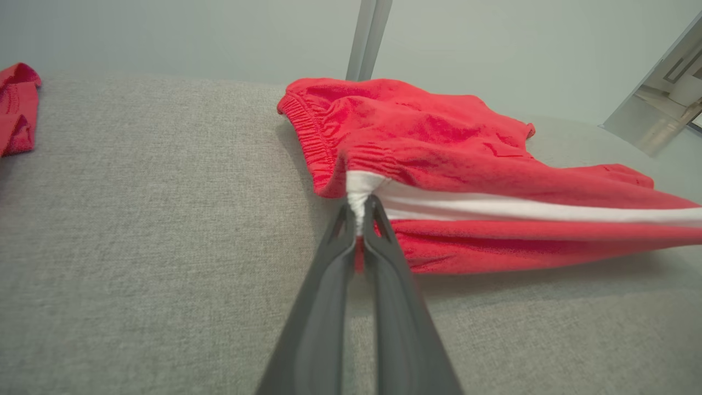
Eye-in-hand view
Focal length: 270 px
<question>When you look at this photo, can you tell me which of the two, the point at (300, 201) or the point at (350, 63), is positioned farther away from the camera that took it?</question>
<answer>It would be the point at (350, 63).</answer>
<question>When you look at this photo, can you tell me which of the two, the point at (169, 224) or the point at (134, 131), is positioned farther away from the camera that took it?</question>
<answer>It would be the point at (134, 131).</answer>
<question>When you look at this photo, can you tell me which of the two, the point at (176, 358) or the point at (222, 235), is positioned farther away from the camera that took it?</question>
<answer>It would be the point at (222, 235).</answer>
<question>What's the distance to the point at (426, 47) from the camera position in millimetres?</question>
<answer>It's 629 mm away.</answer>
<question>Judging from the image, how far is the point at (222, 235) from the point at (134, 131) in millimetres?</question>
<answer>I get 119 mm.</answer>
